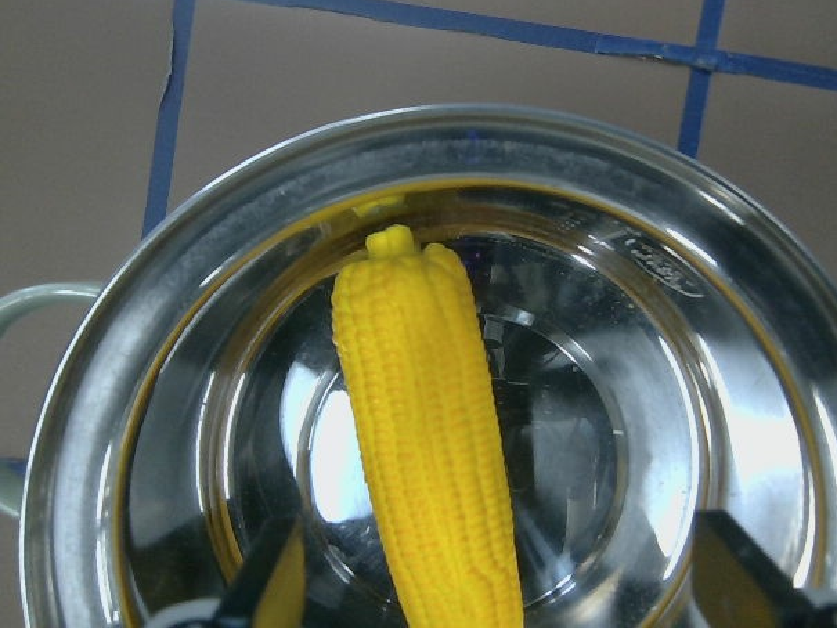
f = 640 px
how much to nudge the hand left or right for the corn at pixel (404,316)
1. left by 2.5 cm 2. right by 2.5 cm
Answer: 1
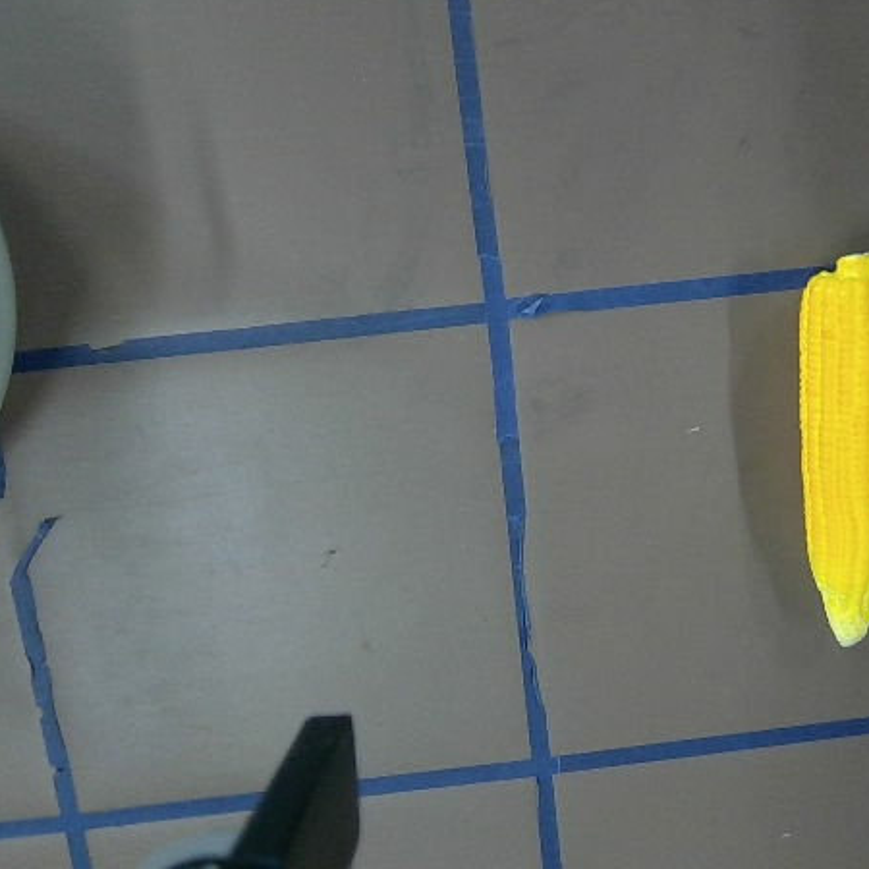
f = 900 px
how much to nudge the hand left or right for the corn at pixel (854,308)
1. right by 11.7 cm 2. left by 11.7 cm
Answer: 1
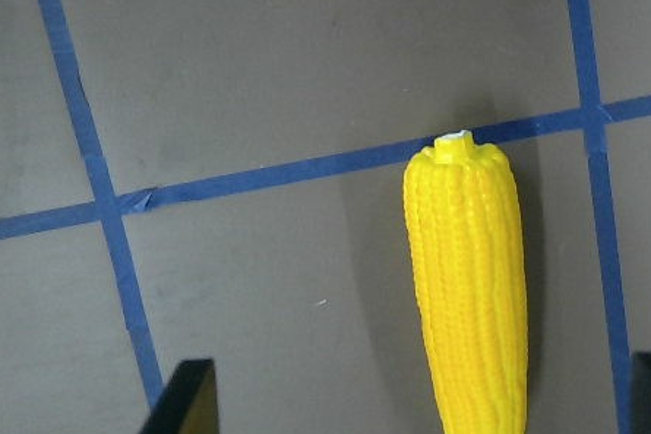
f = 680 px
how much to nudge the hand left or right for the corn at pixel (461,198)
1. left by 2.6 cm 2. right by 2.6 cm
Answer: 2
